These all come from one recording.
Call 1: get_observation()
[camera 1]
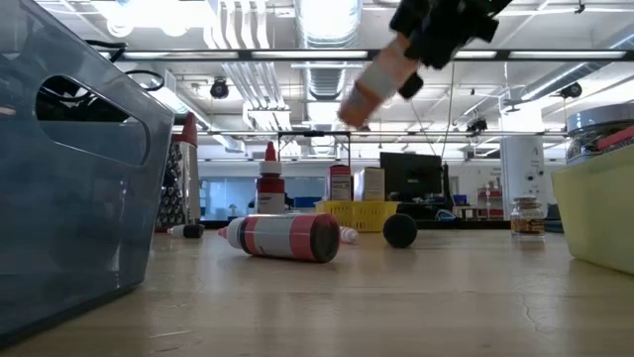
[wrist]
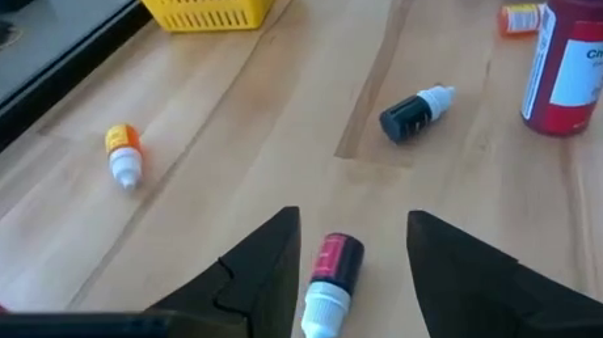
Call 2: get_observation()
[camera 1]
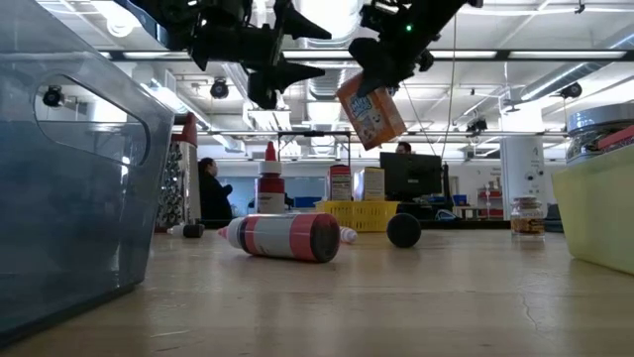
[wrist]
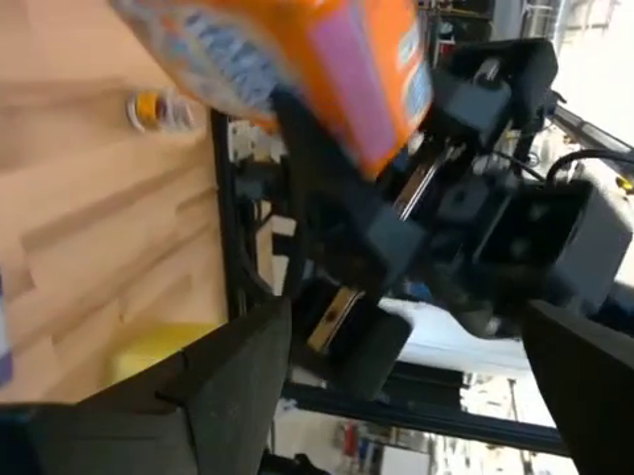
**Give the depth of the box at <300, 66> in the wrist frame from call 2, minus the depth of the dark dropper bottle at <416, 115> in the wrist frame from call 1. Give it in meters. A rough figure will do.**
-0.11 metres

